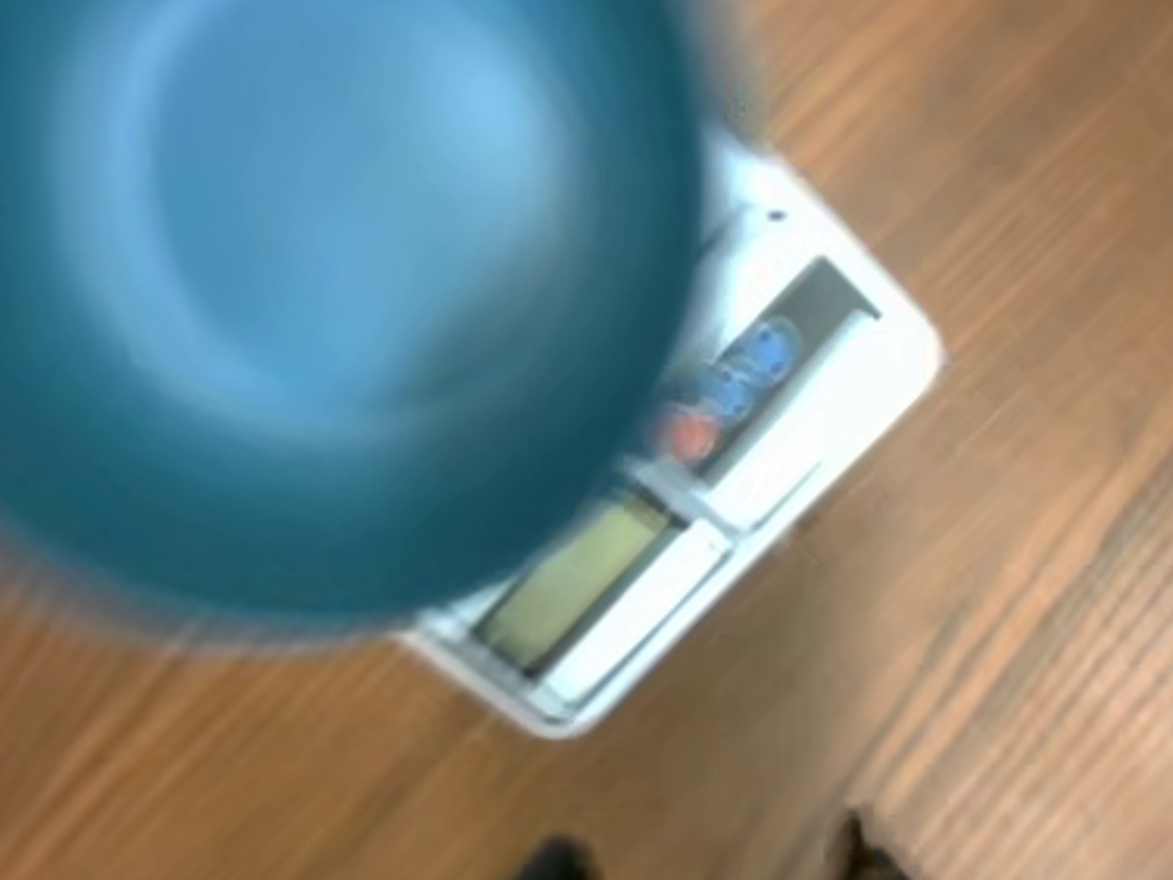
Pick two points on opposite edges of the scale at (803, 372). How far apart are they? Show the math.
Actual size ≈ 16.2 cm
Edge pixels: (528, 732), (843, 226)
Size in the image = √((843 - 528)² + (732 - 226)²) = 596 px
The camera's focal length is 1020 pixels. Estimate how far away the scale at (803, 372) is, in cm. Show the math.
Distance from the camera = focal length · actual size / size in the image = 1020 · 16.2 / 596 = 27.7 cm
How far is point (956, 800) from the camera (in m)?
0.316
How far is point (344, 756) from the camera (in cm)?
30.0
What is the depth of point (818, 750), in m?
0.309
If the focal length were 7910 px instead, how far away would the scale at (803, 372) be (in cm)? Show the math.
Distance from the camera = focal length · actual size / size in the image = 7910 · 16.2 / 596 = 215.0 cm
